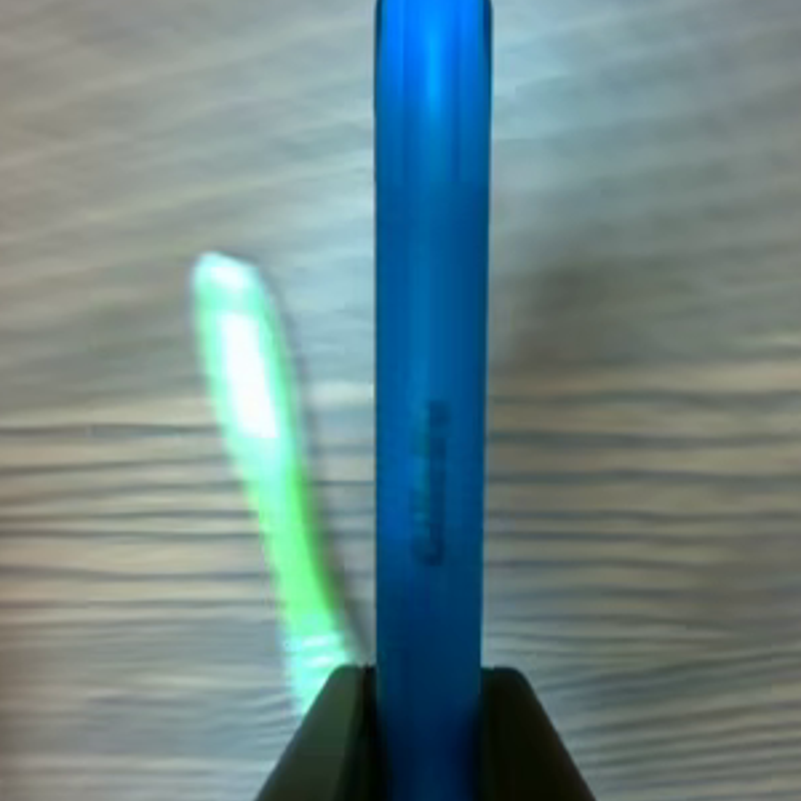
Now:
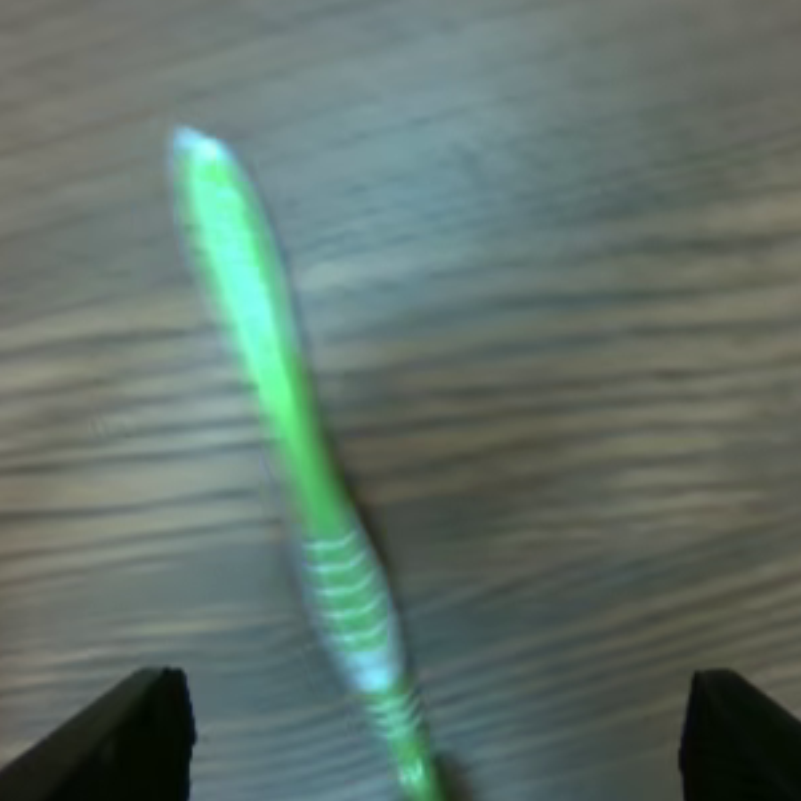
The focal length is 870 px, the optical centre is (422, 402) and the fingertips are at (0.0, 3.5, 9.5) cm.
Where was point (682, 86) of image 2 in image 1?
[697, 244]
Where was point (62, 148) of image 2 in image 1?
[104, 250]
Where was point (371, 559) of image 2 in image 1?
[351, 645]
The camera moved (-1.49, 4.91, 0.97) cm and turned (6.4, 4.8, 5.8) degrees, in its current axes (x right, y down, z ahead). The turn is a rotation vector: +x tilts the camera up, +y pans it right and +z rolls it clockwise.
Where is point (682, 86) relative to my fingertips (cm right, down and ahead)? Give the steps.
Same point in image 1: (697, 244)
Lens distortion: small
With the camera's turn undone = (697, 244) rotated by (-6.4, -4.8, -5.8) degrees = (603, 323)
Parallax in y = 323 - 86 = 237 px
Pixels from centre = 323 - 402 = -79 px
Depth = (focal length * move down - pixels from centre * move ahead) / parallax = (870 * 4.91 - (-79) * 0.97) / 237 = (4271.7 - (-76.63)) / 237 = 4348.33 / 237 = 18.3 cm
Right of the camera = (x - centre x) * depth / focal length = (682 - 422) * 18.3 / 870 = 5.5 cm
Down from the camera = (y - centre y) * depth / focal length = (86 - 402) * 18.3 / 870 = -6.6 cm
From the fingertips = (right, down, depth) - fingertips = (5.5, -6.6, 18.3) - (0.0, 3.5, 9.5) = (5.5, -10.1, 8.8) cm
Between the fingers? no
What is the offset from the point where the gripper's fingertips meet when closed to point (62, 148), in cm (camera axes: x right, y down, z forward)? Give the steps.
Same point in image 1: (104, 250)
Lens distortion: small
With the camera's turn undone = (104, 250) rotated by (-6.4, -4.8, -5.8) degrees = (13, 382)
Parallax in y = 382 - 148 = 234 px
Pixels from centre = 382 - 402 = -20 px
Depth = (focal length * move down - pixels from centre * move ahead) / parallax = (870 * 4.91 - (-20) * 0.97) / 234 = (4271.7 - (-19.4)) / 234 = 4291.1 / 234 = 18.3 cm
Right of the camera = (x - centre x) * depth / focal length = (62 - 422) * 18.3 / 870 = -7.6 cm
Down from the camera = (y - centre y) * depth / focal length = (148 - 402) * 18.3 / 870 = -5.3 cm
From the fingertips = (right, down, depth) - fingertips = (-7.6, -5.3, 18.3) - (0.0, 3.5, 9.5) = (-7.6, -8.8, 8.8) cm
Between the fingers? no
